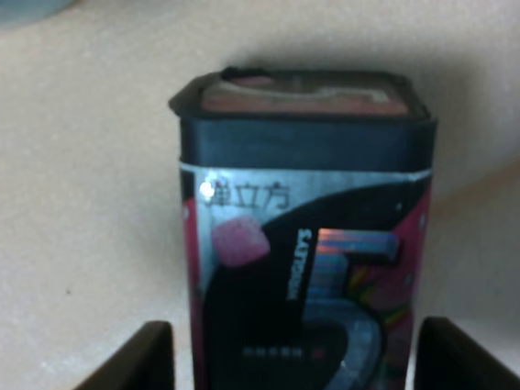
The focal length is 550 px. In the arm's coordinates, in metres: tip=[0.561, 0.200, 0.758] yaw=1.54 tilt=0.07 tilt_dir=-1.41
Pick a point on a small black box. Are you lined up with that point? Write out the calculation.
Small black box: at (303, 276)
Where the gripper would land: (290, 359)
Error right in the image ~ 0.002 m
Error up in the image ~ 0.029 m
Image right, in the arm's axes = (cos(yaw), sin(yaw)) = (cos(1.54), sin(1.54)) = (0.031, 1.000)
Image up, in the arm's axes = (-sin(yaw), cos(yaw)) = (-1.000, 0.031)
Move = error right * image right + error up * image up = 0.002 * (0.031, 1.000) + 0.029 * (-1.000, 0.031) = (-0.029, 0.003) m
Goal = tip + move = (0.561, 0.200) + (-0.029, 0.003) = (0.532, 0.203) m
Length of the move = sqrt((-0.029)**2 + 0.003**2) = 0.029 m
Lined up (within 0.02 m)? 0.029 >= 0.02, so no
